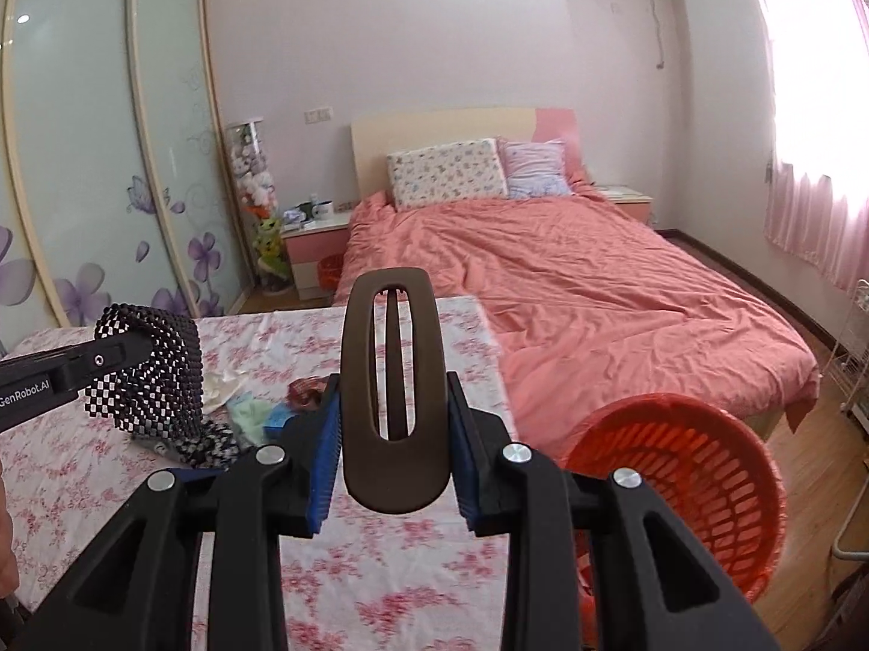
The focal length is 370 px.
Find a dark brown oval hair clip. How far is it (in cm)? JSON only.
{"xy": [401, 472], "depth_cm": 9.6}
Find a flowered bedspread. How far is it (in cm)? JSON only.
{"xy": [384, 596], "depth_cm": 19.9}
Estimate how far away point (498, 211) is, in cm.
188.9
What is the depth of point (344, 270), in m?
1.57
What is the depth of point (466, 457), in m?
0.08
